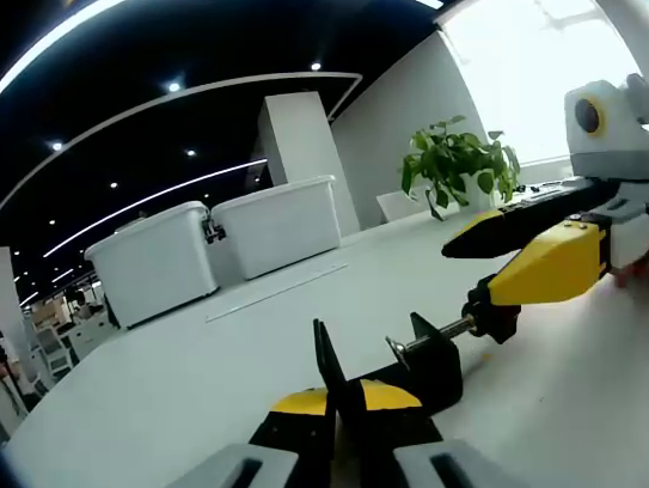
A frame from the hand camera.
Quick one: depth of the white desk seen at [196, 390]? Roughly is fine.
18 cm
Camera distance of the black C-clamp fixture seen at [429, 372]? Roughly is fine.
10 cm
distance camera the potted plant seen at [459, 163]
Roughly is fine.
65 cm
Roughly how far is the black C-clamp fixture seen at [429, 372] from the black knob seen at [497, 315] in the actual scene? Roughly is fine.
4 cm
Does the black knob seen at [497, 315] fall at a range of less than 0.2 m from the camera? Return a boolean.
true
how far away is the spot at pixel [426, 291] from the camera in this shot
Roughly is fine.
25 cm
